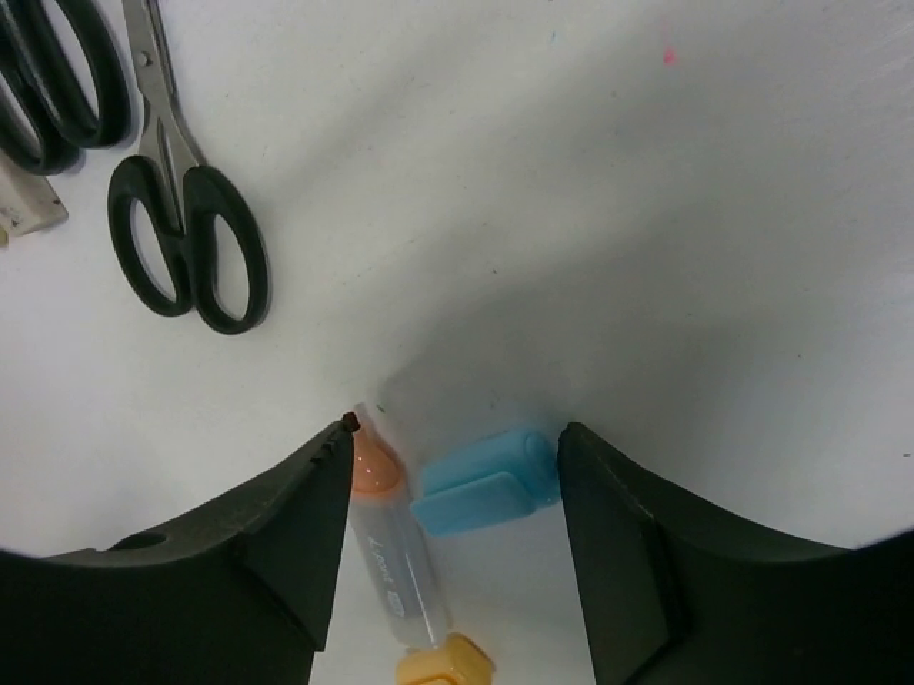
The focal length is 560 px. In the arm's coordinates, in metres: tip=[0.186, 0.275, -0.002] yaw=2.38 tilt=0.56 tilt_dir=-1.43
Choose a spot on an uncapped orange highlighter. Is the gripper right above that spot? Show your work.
Uncapped orange highlighter: at (387, 520)
Spot straight below the gripper: (473, 413)
Gap right in the picture ≈ -0.025 m
Gap up in the picture ≈ -0.043 m
Picture right, in the arm's axes = (cos(yaw), sin(yaw)) = (cos(2.38), sin(2.38)) = (-0.724, 0.690)
Picture up, in the arm's axes = (-sin(yaw), cos(yaw)) = (-0.690, -0.724)
Move = gap right * picture right + gap up * picture up = -0.025 * (-0.724, 0.690) + (-0.043) * (-0.690, -0.724) = (0.048, 0.014) m
Goal = tip + move = (0.186, 0.275) + (0.048, 0.014) = (0.234, 0.289) m
Length of the move = sqrt(0.048^2 + 0.014^2) = 0.050 m
Lined up (within 0.02 m)? 0.050 >= 0.02, so no
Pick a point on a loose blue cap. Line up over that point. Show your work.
Loose blue cap: at (486, 484)
Spot straight below the gripper: (473, 413)
Gap right in the picture ≈ 0.010 m
Gap up in the picture ≈ -0.011 m
Picture right, in the arm's axes = (cos(yaw), sin(yaw)) = (cos(2.38), sin(2.38)) = (-0.724, 0.690)
Picture up, in the arm's axes = (-sin(yaw), cos(yaw)) = (-0.690, -0.724)
Move = gap right * picture right + gap up * picture up = 0.010 * (-0.724, 0.690) + (-0.011) * (-0.690, -0.724) = (0.000, 0.015) m
Goal = tip + move = (0.186, 0.275) + (0.000, 0.015) = (0.186, 0.290) m
Length of the move = sqrt(0.000^2 + 0.015^2) = 0.015 m
Lined up before the move (within 0.02 m)? 0.015 < 0.02, so yes
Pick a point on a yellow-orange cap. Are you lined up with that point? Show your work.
Yellow-orange cap: at (444, 665)
Spot straight below the gripper: (473, 413)
Gap right in the picture ≈ -0.007 m
Gap up in the picture ≈ -0.110 m
Picture right, in the arm's axes = (cos(yaw), sin(yaw)) = (cos(2.38), sin(2.38)) = (-0.724, 0.690)
Picture up, in the arm's axes = (-sin(yaw), cos(yaw)) = (-0.690, -0.724)
Move = gap right * picture right + gap up * picture up = -0.007 * (-0.724, 0.690) + (-0.110) * (-0.690, -0.724) = (0.081, 0.075) m
Goal = tip + move = (0.186, 0.275) + (0.081, 0.075) = (0.267, 0.350) m
Length of the move = sqrt(0.081^2 + 0.075^2) = 0.110 m
Lined up (within 0.02 m)? 0.110 >= 0.02, so no
